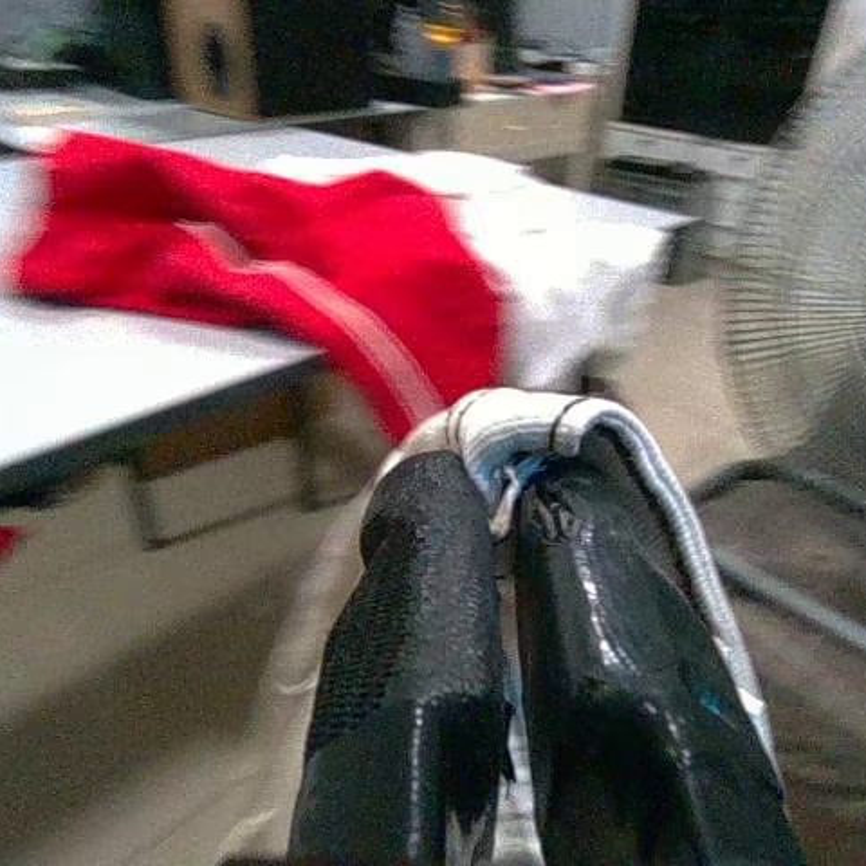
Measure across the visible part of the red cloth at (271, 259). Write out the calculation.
True size ≈ 33.8 cm
Edges: (49, 173), (498, 347)
Size in the image = √((498 - 49)² + (347 - 173)²) = 482 px
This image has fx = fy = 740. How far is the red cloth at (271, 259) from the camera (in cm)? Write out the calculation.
Depth = focal length · true size / size in the image = 740 · 33.8 / 482 = 51.9 cm
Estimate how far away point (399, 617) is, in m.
0.06
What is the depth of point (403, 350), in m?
0.47
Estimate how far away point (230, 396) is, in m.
0.43
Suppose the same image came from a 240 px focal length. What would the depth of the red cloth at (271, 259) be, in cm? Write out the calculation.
Depth = focal length · true size / size in the image = 240 · 33.8 / 482 = 16.8 cm
